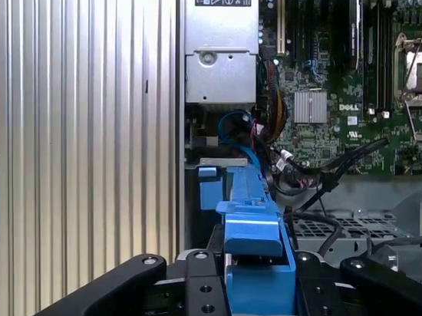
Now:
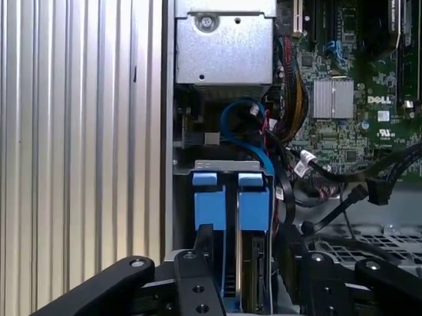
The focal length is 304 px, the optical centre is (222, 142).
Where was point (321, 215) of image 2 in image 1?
[301, 202]
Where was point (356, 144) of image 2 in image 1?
[330, 144]
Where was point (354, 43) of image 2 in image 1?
[328, 60]
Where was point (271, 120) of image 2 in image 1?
[258, 126]
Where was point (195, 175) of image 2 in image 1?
[200, 169]
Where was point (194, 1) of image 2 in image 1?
[199, 42]
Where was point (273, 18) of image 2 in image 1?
[256, 55]
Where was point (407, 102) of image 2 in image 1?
[369, 109]
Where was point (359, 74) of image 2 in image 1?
[332, 86]
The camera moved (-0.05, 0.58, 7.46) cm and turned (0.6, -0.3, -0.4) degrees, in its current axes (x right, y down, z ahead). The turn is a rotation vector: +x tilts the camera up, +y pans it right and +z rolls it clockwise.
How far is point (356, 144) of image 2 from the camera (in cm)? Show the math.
In image 1: (330, 144)
Lens distortion: small
With the camera's turn undone = (330, 144) rotated by (-0.6, 0.3, 0.4) degrees = (332, 148)
Disparity in x = 332 - 356 = -24 px
Pixels from centre = 332 - 222 = 110 px
Depth = (focal length · move right - pixels from centre · move ahead) / disparity = (304 · (-0.05) - 110 · 7.46) / (-24) = (-15.2 - 820.6) / (-24) = -835.8 / (-24) = 34.8 cm
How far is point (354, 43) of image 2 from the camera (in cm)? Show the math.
In image 1: (328, 60)
Lens distortion: small
With the camera's turn undone = (328, 60) rotated by (-0.6, 0.3, 0.4) degrees = (330, 64)
Disparity in x = 330 - 354 = -24 px
Pixels from centre = 330 - 222 = 108 px
Depth = (focal length · move right - pixels from centre · move ahead) / disparity = (304 · (-0.05) - 108 · 7.46) / (-24) = (-15.2 - 805.68) / (-24) = -820.88 / (-24) = 34.2 cm
